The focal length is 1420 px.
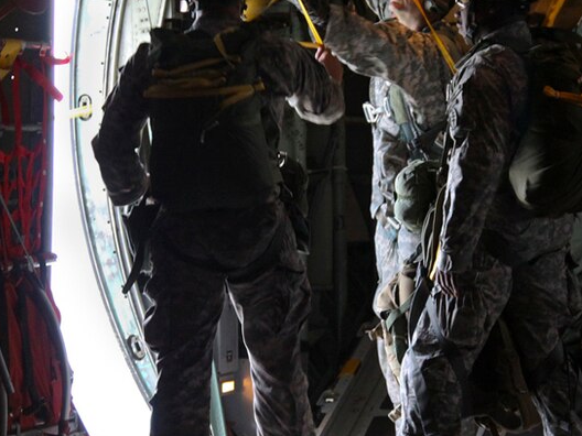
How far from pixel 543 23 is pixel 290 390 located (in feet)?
16.7

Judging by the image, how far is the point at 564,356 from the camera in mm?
5262

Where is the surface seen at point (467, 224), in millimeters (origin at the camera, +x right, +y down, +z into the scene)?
(610, 21, 4870)

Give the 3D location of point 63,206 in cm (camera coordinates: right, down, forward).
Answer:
(-107, -5, 672)

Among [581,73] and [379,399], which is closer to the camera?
[581,73]

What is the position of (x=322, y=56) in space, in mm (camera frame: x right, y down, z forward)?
(123, -633, 5542)

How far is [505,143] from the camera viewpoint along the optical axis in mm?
4917

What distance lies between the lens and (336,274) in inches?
300

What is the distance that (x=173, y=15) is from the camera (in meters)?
6.33

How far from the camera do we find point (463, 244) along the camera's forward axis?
16.0 feet

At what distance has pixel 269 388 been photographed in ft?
16.8

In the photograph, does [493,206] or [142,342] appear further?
[142,342]

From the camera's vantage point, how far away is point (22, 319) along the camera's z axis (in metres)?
5.77

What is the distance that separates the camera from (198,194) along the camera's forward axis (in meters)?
4.95

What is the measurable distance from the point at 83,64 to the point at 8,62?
797mm

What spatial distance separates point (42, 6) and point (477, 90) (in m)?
1.92

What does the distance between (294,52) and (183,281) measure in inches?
36.0

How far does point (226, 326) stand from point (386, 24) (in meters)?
1.62

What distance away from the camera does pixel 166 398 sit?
4.98 metres

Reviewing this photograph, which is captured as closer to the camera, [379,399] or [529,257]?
[529,257]

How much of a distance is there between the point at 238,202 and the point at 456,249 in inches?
30.7
